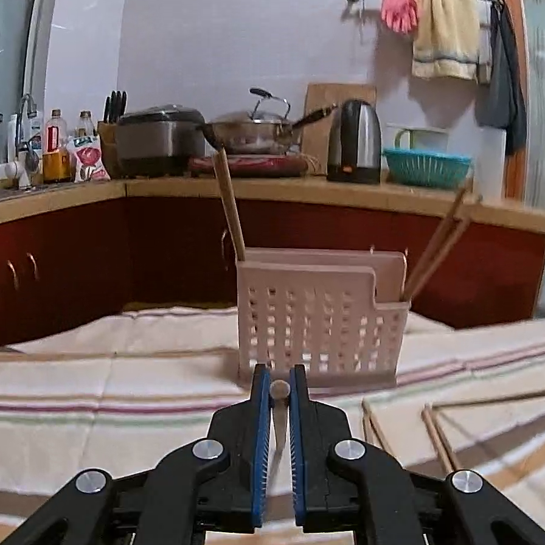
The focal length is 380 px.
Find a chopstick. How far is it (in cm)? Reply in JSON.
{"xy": [220, 162], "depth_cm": 33.1}
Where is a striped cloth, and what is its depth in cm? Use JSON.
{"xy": [41, 414], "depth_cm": 32.8}
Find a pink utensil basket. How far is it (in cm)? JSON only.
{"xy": [332, 312], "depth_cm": 37.7}
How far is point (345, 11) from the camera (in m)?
1.135
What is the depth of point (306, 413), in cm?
9.4
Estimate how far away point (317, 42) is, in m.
1.212
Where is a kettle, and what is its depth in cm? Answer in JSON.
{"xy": [352, 148], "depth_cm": 90.6}
